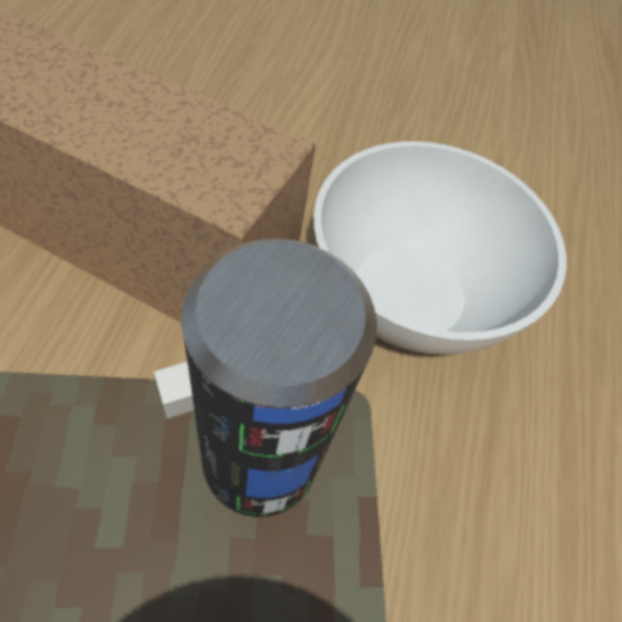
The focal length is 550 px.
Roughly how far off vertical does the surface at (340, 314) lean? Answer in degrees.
90
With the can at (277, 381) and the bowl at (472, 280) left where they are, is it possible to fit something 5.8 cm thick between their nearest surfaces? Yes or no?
no
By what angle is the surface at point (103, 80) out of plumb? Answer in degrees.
90
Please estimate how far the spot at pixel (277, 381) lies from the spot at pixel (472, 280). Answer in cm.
21.2
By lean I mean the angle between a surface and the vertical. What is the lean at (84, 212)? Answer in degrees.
0
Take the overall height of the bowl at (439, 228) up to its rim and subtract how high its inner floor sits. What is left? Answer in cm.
5.3
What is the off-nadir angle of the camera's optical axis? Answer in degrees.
32
